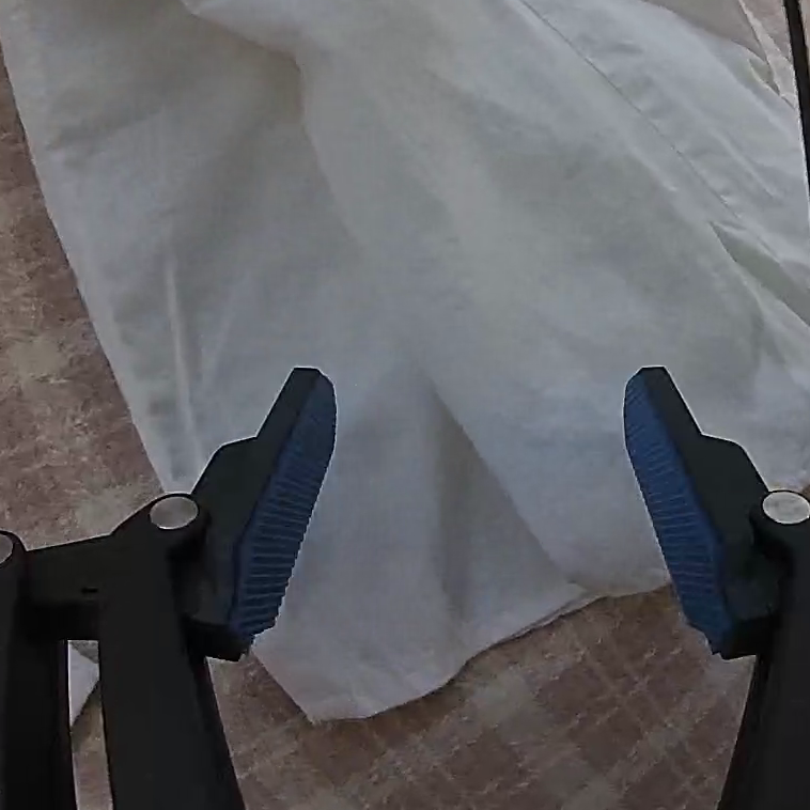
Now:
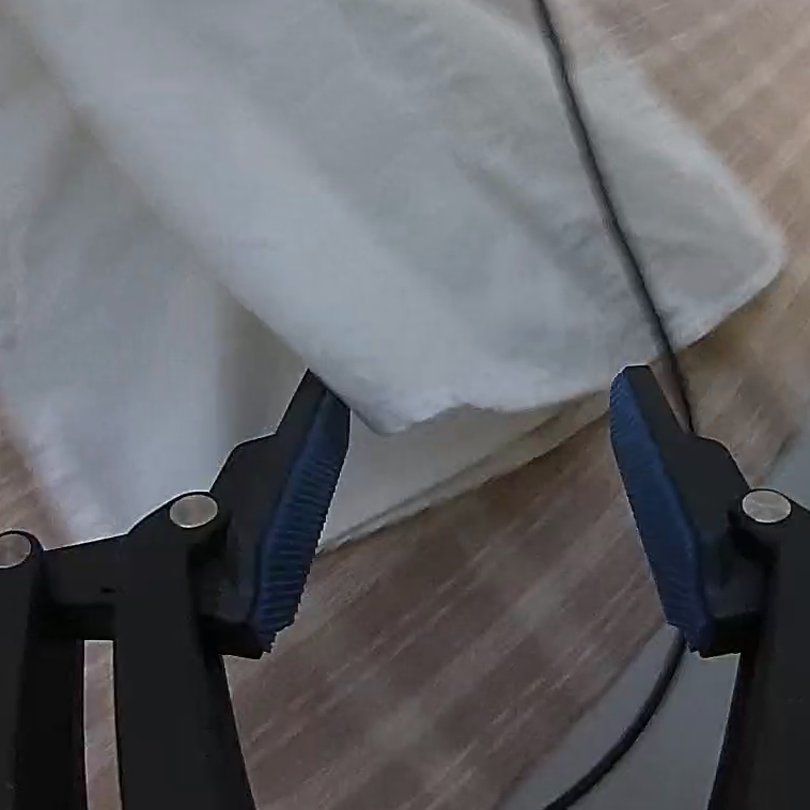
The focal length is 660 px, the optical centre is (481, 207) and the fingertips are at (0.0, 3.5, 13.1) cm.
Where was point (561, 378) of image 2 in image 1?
[773, 459]
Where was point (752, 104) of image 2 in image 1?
out of view
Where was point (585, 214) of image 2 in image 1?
[797, 263]
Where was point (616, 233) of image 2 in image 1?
out of view
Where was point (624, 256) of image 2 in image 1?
out of view
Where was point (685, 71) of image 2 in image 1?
out of view
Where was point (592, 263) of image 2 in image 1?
[800, 318]
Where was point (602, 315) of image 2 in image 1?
[804, 375]
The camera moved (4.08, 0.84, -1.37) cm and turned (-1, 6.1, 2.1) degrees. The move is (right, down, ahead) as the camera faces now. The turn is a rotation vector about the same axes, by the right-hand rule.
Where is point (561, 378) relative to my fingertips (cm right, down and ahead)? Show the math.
Same point in image 1: (773, 459)
Lens distortion: too large to triangulate
Depth by eye: about 17.5 cm
Right of the camera: about 2.2 cm
Down from the camera: about 4.7 cm
Offset = (right, down, depth) - fingertips = (2.2, 4.7, 17.5) - (0.0, 3.5, 13.1) = (2.2, 1.2, 4.4) cm
Between the fingers? no
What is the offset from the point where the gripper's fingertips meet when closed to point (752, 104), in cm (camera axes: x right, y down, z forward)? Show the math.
Same point in image 1: out of view, so can't triangulate
Depth by eye: about 30.8 cm
Right of the camera: about 13.6 cm
Down from the camera: about -5.2 cm
Offset = (right, down, depth) - fingertips = (13.6, -5.2, 30.8) - (0.0, 3.5, 13.1) = (13.6, -8.7, 17.7) cm
Between the fingers? no
